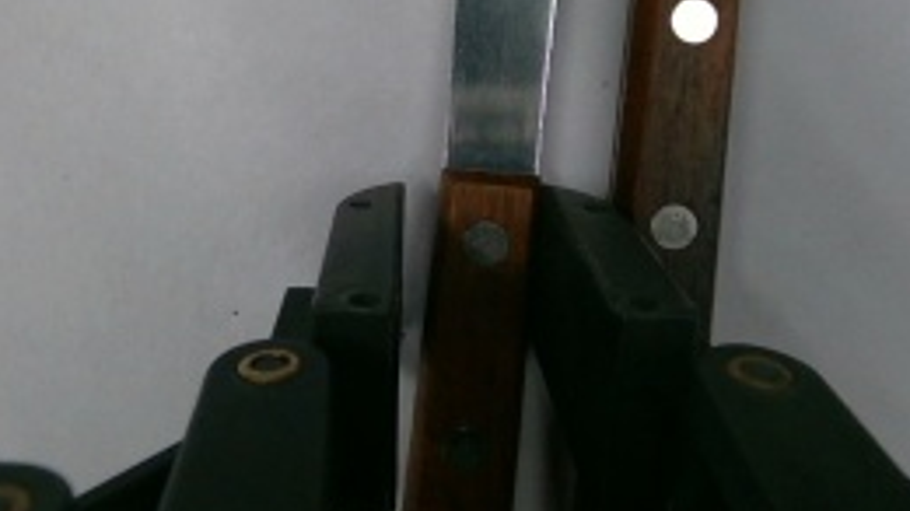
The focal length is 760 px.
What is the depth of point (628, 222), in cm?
8.3
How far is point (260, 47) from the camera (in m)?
0.107
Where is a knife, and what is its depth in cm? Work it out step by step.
Position in the image: (463, 425)
Endpoints: (443, 184), (534, 193)
Span in the image = sqrt((534 - 443)**2 + (193 - 184)**2) = 91 px
True span ~ 1.1 cm
Depth = focal length * true span / span in the image = 760 * 1.1 / 91 = 9.2 cm
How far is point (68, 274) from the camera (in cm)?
11.0
